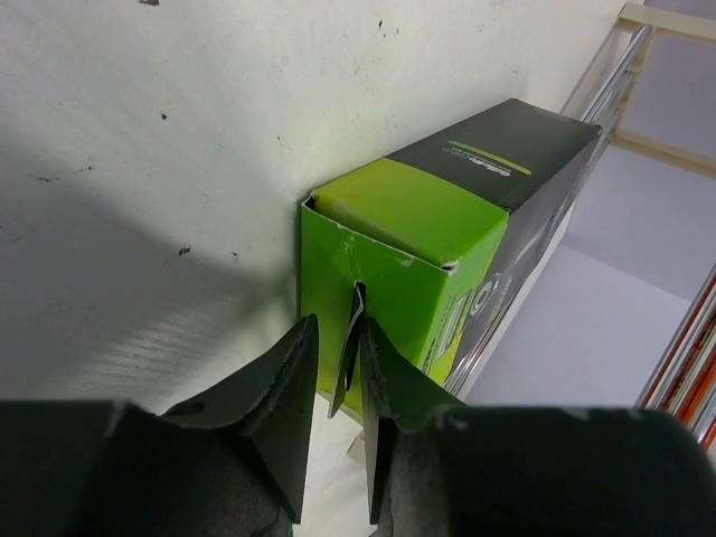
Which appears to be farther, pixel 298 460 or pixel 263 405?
pixel 298 460

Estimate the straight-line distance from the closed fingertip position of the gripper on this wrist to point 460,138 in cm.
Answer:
9.9

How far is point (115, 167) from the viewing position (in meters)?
0.089

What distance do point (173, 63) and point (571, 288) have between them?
3.356 feet

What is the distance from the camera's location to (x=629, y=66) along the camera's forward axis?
42.0cm

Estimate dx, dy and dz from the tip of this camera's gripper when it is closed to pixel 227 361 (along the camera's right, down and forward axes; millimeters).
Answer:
(-40, 14, 4)

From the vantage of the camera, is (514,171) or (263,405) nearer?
(263,405)

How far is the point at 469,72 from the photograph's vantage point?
0.657 feet

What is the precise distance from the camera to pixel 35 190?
3.11 inches

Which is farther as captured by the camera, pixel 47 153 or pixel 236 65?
pixel 236 65

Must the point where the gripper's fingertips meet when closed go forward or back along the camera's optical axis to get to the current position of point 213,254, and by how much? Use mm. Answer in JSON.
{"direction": "back", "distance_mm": 26}

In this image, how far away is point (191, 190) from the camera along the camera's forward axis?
10.7 centimetres

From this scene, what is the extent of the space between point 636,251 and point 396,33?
0.893m

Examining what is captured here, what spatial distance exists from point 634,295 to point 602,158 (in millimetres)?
383

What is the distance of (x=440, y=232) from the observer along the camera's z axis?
0.425 feet

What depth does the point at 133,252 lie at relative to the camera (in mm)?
102

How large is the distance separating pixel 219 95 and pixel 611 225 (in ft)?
2.949

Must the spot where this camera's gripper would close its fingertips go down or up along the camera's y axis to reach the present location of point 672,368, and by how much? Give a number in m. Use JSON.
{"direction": "down", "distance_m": 0.076}

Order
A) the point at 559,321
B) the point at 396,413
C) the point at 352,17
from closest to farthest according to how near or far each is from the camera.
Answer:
the point at 396,413 → the point at 352,17 → the point at 559,321

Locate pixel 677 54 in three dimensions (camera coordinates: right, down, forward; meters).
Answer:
(0.325, -0.221, 0.439)

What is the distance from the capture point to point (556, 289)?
3.208ft

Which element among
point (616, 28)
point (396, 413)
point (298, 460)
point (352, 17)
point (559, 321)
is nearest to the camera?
point (396, 413)

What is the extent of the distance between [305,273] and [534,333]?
0.916m

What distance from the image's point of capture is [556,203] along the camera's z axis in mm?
222

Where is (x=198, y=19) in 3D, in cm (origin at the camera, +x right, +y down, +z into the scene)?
(-3.2, -5.2, 8.8)

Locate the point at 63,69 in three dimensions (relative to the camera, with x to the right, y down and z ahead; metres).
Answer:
(-0.050, -0.035, 0.074)

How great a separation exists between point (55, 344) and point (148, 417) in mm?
79
